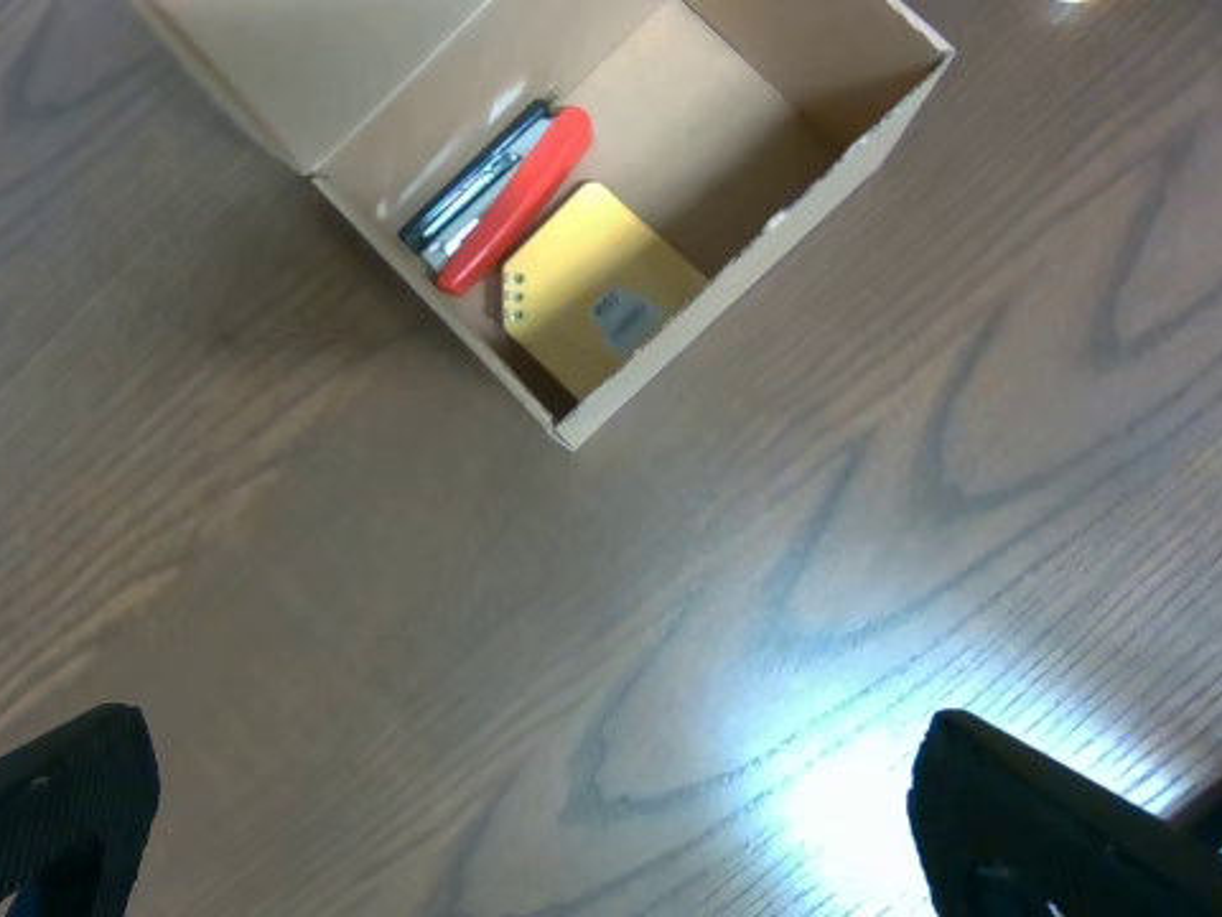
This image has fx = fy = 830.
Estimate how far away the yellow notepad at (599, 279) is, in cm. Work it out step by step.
Physical span ≈ 7.8 cm
Endpoints: (529, 350), (650, 229)
Apparent span = √((650 − 529)² + (350 − 229)²) = 171 px
Distance = focal length × physical span / apparent span = 830 × 7.8 / 171 = 37.9 cm
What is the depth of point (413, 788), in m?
0.391
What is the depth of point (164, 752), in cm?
41.0
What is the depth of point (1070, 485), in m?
0.357
